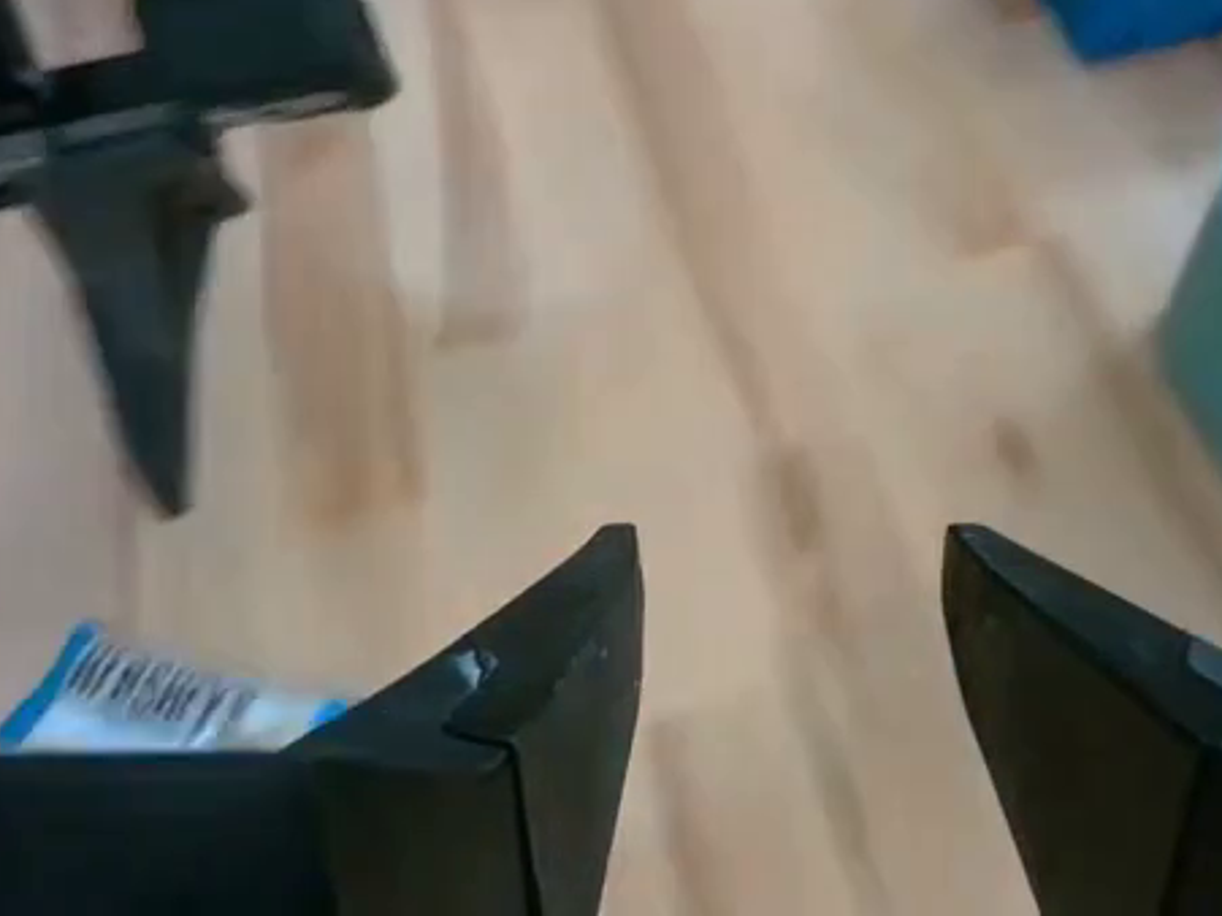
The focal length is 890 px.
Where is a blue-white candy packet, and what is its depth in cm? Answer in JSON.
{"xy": [125, 700], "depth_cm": 23.1}
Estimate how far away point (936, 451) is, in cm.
26.3
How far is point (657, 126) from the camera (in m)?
0.317
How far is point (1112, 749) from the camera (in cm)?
7.1
